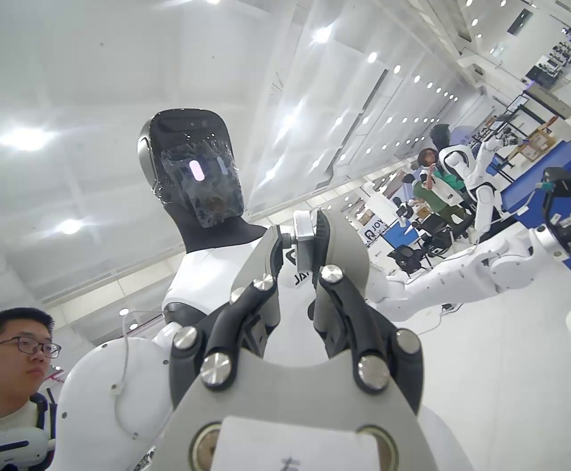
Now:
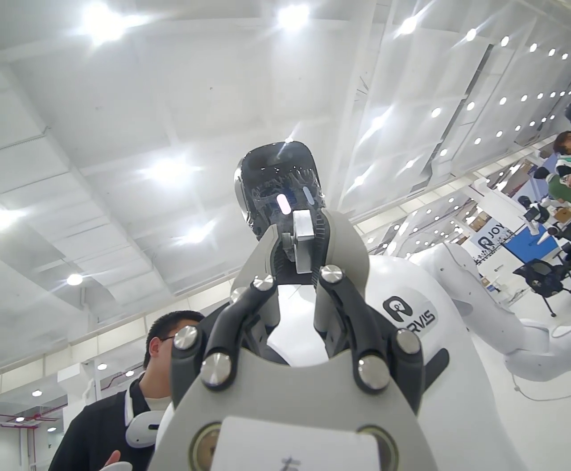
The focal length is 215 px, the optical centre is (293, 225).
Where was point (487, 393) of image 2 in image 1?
hidden
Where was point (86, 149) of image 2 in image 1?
out of view
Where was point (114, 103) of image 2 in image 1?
out of view
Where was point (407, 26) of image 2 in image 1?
[322, 34]
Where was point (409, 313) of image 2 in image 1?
hidden
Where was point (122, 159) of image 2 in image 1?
out of view
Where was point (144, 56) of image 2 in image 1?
out of view
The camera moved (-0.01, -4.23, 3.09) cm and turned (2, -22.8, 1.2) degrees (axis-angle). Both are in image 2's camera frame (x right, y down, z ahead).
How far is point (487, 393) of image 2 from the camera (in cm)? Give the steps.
Match in image 1: hidden, so can't triangulate
Estimated depth ≈ 25.2 cm
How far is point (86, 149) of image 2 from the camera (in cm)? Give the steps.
Match in image 1: out of view, so can't triangulate
Estimated depth ≈ 267.7 cm
